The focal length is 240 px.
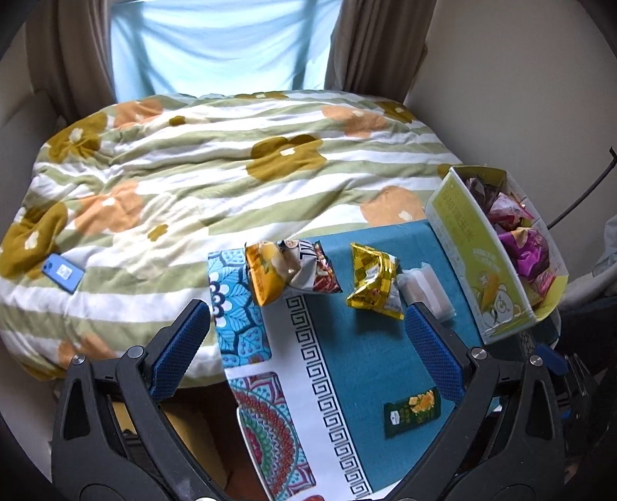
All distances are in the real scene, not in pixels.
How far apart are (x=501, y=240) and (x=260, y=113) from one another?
3.063 ft

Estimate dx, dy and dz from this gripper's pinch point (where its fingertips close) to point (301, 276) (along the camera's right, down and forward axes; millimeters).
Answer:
(-7, 13, 154)

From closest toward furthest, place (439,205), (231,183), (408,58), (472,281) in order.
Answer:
(472,281)
(439,205)
(231,183)
(408,58)

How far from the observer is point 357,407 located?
254mm

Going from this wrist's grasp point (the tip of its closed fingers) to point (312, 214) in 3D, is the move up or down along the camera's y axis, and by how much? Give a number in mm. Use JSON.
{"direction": "up", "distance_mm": 94}

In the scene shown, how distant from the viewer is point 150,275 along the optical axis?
49.4 cm

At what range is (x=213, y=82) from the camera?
3.306 ft

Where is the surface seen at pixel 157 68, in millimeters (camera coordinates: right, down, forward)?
(-778, -872, 809)

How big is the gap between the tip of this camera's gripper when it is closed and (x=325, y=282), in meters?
0.154

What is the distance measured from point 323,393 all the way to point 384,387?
8.8 cm

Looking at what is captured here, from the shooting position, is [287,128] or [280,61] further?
[280,61]

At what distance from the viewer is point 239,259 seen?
36.0 centimetres

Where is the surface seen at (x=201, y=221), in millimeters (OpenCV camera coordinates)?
(-287, -42, 601)

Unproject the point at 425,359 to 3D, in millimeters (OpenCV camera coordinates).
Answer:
(54, 56, 89)

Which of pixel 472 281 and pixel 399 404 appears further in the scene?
pixel 472 281

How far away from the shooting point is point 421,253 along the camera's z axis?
410 mm

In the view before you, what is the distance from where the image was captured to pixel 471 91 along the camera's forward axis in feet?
2.638

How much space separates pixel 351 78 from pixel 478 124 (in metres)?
0.738

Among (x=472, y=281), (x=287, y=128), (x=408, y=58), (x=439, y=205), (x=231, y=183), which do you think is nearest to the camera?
(x=472, y=281)

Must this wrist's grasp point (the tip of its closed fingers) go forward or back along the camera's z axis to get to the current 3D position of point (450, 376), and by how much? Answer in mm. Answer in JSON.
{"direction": "back", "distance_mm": 65}

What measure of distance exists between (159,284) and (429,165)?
1054 mm

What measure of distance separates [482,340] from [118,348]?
30.83 inches

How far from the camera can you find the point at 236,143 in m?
0.768

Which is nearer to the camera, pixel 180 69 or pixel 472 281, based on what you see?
pixel 472 281

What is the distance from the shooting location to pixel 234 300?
0.319 metres

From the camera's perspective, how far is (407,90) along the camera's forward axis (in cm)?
121.8

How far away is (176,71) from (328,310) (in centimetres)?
131.9
